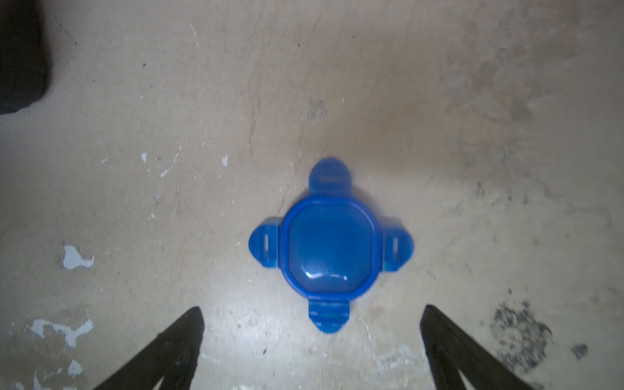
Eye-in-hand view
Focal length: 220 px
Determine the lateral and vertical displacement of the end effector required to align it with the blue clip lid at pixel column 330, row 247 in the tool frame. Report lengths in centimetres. It's 1.5 centimetres to the right and 2.6 centimetres down.
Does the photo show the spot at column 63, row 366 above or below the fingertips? In the photo, the spot at column 63, row 366 is below the fingertips.
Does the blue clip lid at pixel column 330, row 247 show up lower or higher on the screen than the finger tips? In the image, the blue clip lid at pixel column 330, row 247 appears higher than the finger tips.
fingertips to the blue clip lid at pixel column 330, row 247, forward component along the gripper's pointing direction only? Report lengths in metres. Roughly 0.077 metres.
